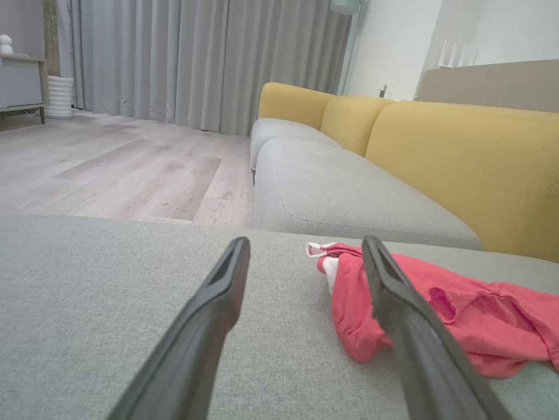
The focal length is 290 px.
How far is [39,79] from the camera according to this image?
2272 mm

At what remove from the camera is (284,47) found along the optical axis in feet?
10.76

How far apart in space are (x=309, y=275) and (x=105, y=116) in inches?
141.93

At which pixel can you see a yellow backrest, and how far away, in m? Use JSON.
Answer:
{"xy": [484, 157], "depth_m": 0.782}

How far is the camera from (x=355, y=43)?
3.02 metres

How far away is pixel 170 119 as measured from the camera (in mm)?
3465

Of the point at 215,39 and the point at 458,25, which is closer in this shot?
the point at 458,25

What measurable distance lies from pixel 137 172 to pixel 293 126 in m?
1.11

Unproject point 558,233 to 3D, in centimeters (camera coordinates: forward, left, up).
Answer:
(62.2, -68.7, -5.5)

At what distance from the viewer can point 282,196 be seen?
0.72m

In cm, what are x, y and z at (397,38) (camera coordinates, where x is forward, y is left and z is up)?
(206.2, -87.7, 126.8)

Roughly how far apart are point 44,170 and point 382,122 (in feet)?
5.77

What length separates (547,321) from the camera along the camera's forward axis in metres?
0.25

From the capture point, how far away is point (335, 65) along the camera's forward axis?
338.0cm

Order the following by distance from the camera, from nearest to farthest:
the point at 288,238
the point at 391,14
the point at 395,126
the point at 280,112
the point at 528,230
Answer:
1. the point at 288,238
2. the point at 528,230
3. the point at 395,126
4. the point at 391,14
5. the point at 280,112

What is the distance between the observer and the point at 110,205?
1251mm

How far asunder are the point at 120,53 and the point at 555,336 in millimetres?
3972

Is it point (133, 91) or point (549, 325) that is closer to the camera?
point (549, 325)
